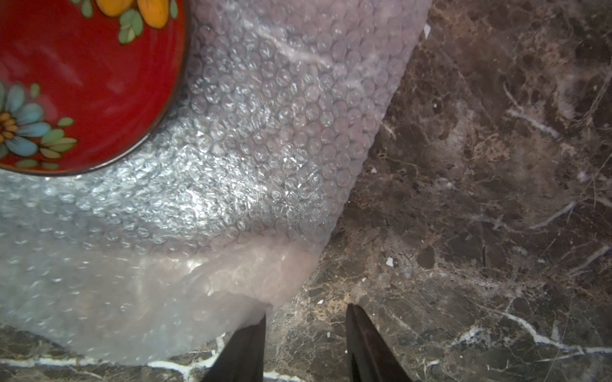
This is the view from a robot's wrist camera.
**Question:** What's the image-vertical offset of the flowered plate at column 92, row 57 from the gripper's line in the wrist camera, in centimeters?
**Answer:** up by 10.0

**Question:** would 10 cm of forward travel leave the gripper short of the bubble wrap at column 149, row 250
Answer yes or no.
**Answer:** No

**Question:** If the hand keeps moving straight where it points, how far until the fingertips are level with the flowered plate, in centimeters? Number only.
**Answer:** 8.5

**Question:** Which way must you shift to be aligned with the flowered plate: left or right?
**Answer:** left

**Question:** State the lateral offset of the bubble wrap with respect to the gripper tips. (in centimeters)
**Answer:** left by 10.7

